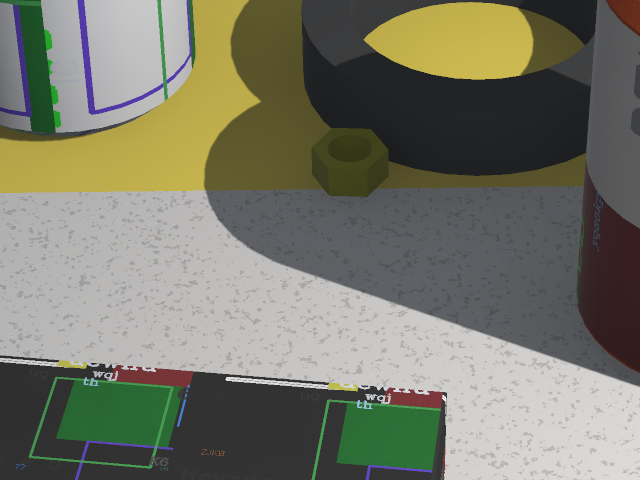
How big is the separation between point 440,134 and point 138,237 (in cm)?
9.2

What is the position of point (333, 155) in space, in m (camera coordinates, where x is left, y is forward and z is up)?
(-0.004, 0.661, 0.025)

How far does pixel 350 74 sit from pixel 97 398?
0.558ft

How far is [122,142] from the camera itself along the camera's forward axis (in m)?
0.676

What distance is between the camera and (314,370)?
59.8cm

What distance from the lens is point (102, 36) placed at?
65.2 cm

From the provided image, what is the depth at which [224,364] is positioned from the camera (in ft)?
1.968

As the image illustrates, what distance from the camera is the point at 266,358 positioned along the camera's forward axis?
0.601 metres

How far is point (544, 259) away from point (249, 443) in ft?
0.484

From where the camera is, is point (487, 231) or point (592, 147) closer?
point (592, 147)

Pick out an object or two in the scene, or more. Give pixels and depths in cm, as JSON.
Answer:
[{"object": "nut", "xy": [350, 162], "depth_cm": 64.9}]

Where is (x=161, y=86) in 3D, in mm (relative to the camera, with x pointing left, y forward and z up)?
(47, 677, 46)

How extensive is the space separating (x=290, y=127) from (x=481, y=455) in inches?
5.81

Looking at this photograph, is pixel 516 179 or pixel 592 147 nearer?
pixel 592 147

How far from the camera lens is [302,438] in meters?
0.513

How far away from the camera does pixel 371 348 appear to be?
60.4 cm

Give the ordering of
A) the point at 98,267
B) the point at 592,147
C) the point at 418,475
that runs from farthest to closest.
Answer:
1. the point at 98,267
2. the point at 592,147
3. the point at 418,475

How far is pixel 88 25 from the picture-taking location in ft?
2.125
